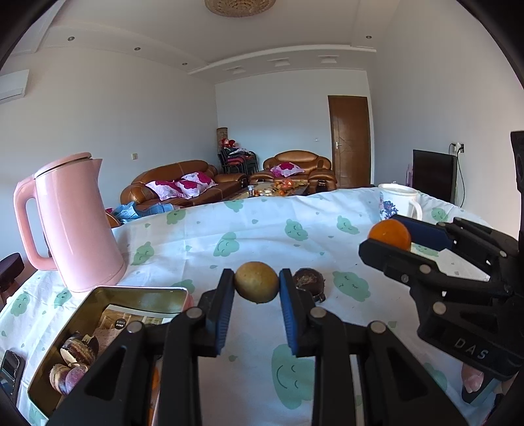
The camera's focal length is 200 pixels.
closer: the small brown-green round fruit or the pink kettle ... the small brown-green round fruit
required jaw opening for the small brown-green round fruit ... 2.4 cm
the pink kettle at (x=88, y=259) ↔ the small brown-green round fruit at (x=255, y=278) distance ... 29.7 cm
